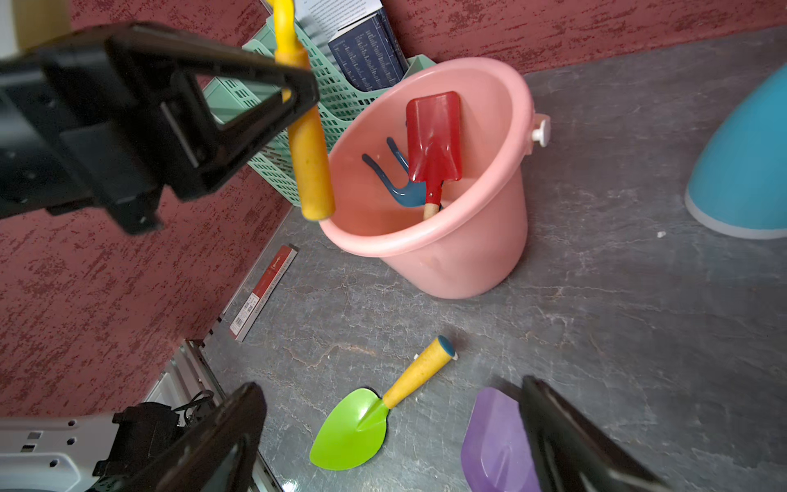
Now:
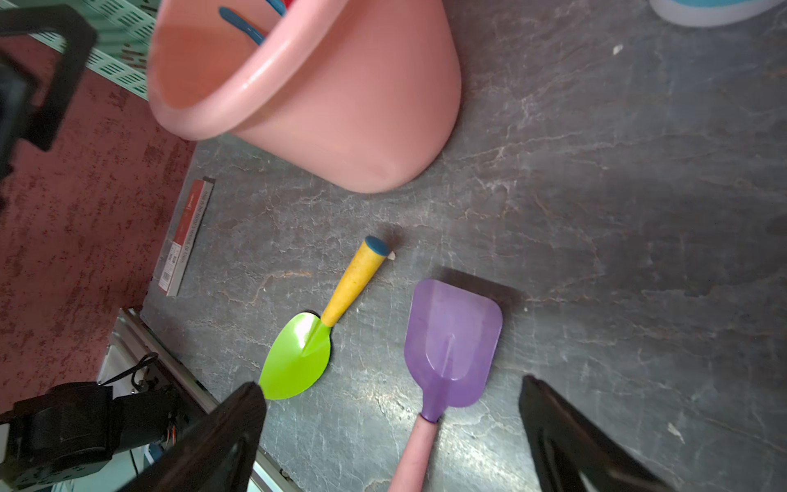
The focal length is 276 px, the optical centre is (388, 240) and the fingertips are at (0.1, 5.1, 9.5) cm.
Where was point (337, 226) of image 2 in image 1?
[405, 317]
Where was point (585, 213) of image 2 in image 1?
[637, 363]
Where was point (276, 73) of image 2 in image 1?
[428, 238]
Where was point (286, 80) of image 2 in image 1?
[431, 242]
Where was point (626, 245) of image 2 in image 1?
[675, 401]
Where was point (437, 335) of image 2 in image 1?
[494, 444]
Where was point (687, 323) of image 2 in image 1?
[737, 491]
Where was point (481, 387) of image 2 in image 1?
out of view
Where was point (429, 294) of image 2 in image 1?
[491, 402]
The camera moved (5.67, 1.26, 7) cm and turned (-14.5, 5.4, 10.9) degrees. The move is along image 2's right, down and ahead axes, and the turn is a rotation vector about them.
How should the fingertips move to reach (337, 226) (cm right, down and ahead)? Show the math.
Same point in image 1: (405, 317)
Lens distortion: small
Without the rotation = (405, 317) rotated by (14.5, -5.4, -10.9) degrees = (386, 244)
Shift in x = 386 − 337 = 49 px
Pixels from centre = 386 − 388 = -2 px
Depth = (focal length × move right − pixels from centre × move ahead) ÷ shift = (276 × 5.67 − (-2) × 7) ÷ 49 = (1564.92 − (-14)) ÷ 49 = 1578.92 ÷ 49 = 32.2 cm
Right of the camera = (x − centre x) × depth ÷ focal length = (337 − 388) × 32.2 ÷ 276 = -6.0 cm
Down from the camera = (y − centre y) × depth ÷ focal length = (226 − 240) × 32.2 ÷ 276 = -1.6 cm
From the fingertips = (right, down, depth) − fingertips = (-6.0, -1.6, 32.2) − (0.1, 5.1, 9.5) = (-6.1, -6.7, 22.7) cm
Between the fingers? no
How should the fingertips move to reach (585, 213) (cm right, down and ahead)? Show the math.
Same point in image 1: (637, 363)
Lens distortion: small, but non-square pixels can throw off triangulation
Estimated depth ≈ 20.3 cm
Right of the camera ≈ 14.6 cm
Down from the camera ≈ -1.8 cm
From the fingertips = (right, down, depth) − fingertips = (14.6, -1.8, 20.3) − (0.1, 5.1, 9.5) = (14.5, -6.9, 10.8) cm
Between the fingers? no
